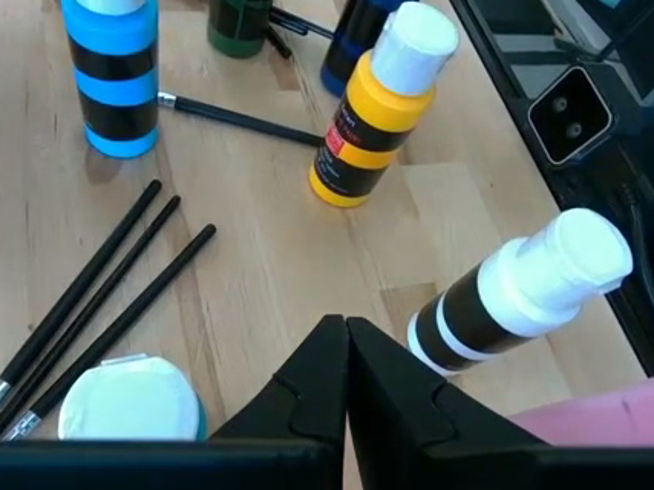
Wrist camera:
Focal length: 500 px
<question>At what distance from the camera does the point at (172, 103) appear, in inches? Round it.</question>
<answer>10</answer>
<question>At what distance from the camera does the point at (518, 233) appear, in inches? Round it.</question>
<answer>11</answer>
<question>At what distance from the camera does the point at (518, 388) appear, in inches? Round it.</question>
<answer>9</answer>
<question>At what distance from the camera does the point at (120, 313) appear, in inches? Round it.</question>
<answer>8</answer>
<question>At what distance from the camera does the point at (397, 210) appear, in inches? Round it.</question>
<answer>11</answer>
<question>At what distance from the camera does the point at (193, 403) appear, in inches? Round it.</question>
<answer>4</answer>
